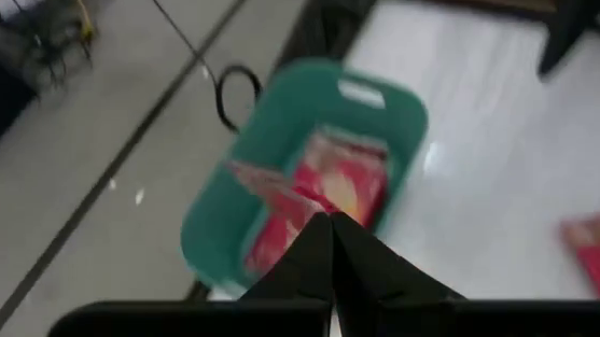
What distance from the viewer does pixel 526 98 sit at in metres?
0.461

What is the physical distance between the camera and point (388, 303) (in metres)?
0.058

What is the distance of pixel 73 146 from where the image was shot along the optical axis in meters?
1.757

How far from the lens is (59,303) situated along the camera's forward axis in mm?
1371

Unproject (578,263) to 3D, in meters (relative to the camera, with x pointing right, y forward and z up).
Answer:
(0.297, 0.364, -0.101)

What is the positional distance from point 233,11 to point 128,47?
64.6 cm

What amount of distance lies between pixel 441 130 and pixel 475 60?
0.130 metres

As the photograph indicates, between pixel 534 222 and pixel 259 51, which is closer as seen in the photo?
pixel 534 222

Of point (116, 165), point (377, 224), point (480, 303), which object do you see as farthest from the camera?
point (116, 165)

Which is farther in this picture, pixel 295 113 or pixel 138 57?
pixel 138 57

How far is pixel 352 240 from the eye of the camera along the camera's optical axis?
8.4 centimetres

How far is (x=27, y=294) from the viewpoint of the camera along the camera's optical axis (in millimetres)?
1428

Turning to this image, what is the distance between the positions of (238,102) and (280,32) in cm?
45.9

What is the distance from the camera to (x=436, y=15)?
0.553m

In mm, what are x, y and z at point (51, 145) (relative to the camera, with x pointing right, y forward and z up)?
(-1284, 1795, 116)

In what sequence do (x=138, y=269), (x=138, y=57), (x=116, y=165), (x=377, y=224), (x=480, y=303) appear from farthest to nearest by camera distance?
(x=138, y=57) > (x=116, y=165) > (x=138, y=269) > (x=377, y=224) > (x=480, y=303)

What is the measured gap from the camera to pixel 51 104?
193.7 centimetres

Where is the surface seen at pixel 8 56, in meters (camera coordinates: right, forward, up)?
(-1.647, 1.963, 0.632)

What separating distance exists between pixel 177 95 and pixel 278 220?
1.521 m

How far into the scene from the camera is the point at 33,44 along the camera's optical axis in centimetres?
206.4

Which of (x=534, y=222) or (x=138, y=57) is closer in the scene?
(x=534, y=222)

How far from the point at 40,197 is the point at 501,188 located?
6.327 ft

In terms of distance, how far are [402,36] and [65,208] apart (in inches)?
65.37
